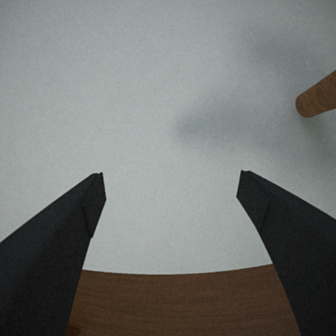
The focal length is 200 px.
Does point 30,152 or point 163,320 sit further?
point 163,320

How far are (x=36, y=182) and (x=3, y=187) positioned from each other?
110mm

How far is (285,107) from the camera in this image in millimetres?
160

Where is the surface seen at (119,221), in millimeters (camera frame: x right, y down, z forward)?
(-53, 59, 212)

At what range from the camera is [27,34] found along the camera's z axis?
0.229 metres

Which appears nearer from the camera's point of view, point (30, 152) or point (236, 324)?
point (30, 152)

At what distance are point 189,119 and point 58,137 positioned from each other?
0.532 ft

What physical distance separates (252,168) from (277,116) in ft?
0.178

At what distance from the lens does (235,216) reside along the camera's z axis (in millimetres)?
181

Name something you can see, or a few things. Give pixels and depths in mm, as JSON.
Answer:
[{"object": "cylinder", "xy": [327, 95], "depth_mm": 97}]

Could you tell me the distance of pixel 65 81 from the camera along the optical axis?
0.214 meters

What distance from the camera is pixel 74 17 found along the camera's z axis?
8.03 inches

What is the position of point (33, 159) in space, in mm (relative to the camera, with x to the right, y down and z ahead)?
(-189, -13, 239)

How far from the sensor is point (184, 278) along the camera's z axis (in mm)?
861

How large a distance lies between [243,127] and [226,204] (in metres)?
0.073

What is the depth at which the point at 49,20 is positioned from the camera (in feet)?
0.706

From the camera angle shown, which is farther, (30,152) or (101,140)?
(30,152)

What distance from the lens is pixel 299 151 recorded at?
16.0 cm
